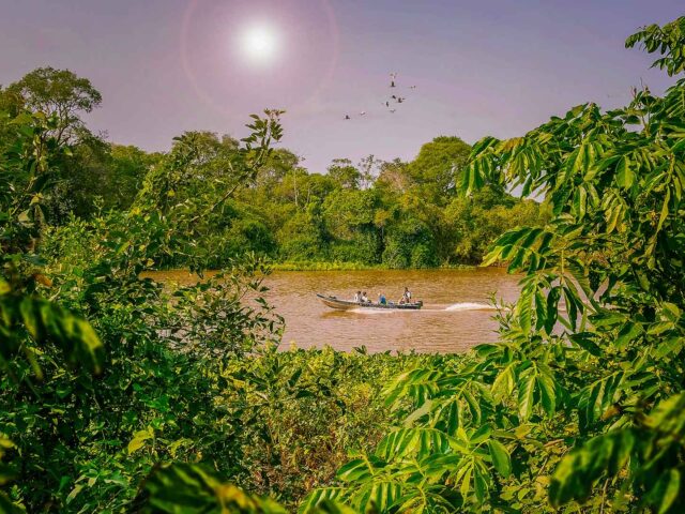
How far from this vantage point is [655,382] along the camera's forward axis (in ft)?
6.19

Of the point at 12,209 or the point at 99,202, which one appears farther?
the point at 99,202

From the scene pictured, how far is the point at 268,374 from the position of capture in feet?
11.2

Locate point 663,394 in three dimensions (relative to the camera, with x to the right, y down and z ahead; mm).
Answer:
(1153, 495, 1845)

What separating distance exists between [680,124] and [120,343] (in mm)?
2765

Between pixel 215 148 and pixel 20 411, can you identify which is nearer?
pixel 20 411

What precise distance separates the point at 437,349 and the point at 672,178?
1605cm

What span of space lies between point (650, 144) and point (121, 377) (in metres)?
2.65

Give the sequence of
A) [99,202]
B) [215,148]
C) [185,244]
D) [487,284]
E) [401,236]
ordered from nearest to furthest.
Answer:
[185,244]
[99,202]
[487,284]
[401,236]
[215,148]

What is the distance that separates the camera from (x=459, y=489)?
1.84 m

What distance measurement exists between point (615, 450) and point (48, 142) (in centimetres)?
272

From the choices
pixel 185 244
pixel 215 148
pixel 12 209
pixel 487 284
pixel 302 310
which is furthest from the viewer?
pixel 215 148

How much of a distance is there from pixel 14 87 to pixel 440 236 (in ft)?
112

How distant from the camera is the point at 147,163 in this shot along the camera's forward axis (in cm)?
5221

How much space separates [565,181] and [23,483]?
8.12 ft

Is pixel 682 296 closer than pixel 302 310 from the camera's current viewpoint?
Yes

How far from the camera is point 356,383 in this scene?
7300mm

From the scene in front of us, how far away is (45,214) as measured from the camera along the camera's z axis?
2.58 meters

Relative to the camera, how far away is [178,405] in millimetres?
2936

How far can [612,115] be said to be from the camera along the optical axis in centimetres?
250

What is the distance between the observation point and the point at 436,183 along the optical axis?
2656 inches

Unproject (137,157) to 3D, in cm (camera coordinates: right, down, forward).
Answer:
(-1999, -970, 5385)

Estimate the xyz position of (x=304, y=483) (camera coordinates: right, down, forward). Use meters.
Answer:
(-0.38, 2.28, 5.42)
